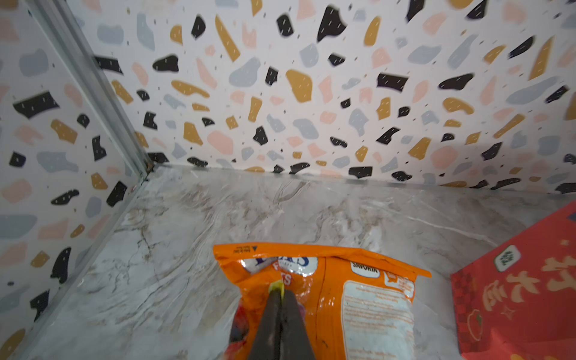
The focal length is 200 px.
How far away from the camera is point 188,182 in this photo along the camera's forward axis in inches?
17.60

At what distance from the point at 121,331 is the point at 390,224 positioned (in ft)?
1.506

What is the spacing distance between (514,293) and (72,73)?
0.684 m

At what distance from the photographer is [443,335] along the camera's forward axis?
0.284m

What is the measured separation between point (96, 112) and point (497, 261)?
2.230 feet

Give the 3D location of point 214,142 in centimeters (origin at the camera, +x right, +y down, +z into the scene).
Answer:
(-15.6, -9.9, 45.5)

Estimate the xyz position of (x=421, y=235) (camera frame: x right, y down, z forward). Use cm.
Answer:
(26.3, 8.2, 38.5)

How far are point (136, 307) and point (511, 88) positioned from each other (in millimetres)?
688

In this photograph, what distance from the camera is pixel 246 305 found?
0.311 feet

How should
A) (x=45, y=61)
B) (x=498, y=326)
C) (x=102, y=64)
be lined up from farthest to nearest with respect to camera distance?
(x=102, y=64) → (x=45, y=61) → (x=498, y=326)

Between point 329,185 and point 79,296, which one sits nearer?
point 79,296

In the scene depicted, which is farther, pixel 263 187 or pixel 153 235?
pixel 263 187

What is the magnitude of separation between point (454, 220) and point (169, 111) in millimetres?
616

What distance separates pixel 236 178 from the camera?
1.513ft

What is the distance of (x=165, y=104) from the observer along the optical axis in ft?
1.308

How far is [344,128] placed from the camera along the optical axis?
0.420 meters

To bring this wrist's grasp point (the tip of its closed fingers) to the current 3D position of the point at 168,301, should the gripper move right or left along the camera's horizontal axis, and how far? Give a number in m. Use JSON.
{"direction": "left", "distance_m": 0.168}

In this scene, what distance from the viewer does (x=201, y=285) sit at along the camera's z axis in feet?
1.016

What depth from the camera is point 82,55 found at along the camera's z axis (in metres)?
0.326

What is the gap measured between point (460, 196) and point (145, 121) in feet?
2.326

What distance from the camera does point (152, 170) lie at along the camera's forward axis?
491 millimetres

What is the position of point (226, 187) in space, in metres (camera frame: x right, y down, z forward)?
(-0.128, -0.004, 0.443)

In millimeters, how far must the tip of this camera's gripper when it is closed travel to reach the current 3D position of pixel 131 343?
291

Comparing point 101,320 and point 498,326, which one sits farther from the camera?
point 101,320

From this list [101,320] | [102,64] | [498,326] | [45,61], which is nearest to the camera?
[498,326]

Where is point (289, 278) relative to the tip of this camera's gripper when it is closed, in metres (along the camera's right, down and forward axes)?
(0.003, -0.009, 0.008)

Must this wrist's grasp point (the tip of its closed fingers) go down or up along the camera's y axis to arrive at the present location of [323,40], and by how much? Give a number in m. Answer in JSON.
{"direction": "up", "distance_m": 0.271}
